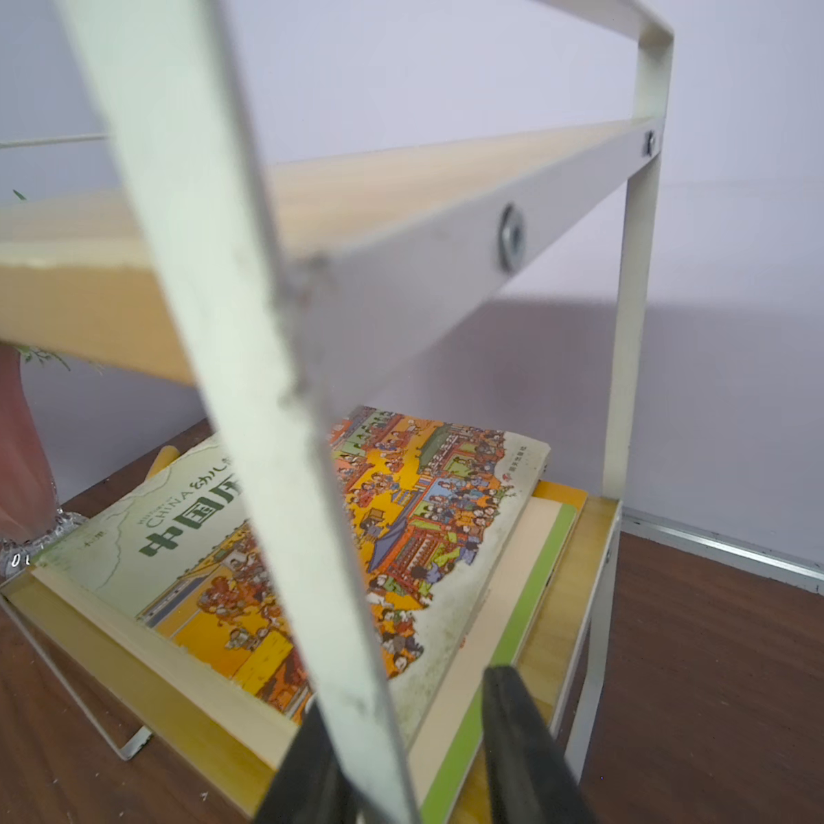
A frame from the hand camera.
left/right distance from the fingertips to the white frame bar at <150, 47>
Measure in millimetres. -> Looks like 18 millimetres left.
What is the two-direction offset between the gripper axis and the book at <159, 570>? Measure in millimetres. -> Go 128 millimetres left and 97 millimetres down.
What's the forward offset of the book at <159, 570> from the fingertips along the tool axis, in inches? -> It's 4.9 inches.
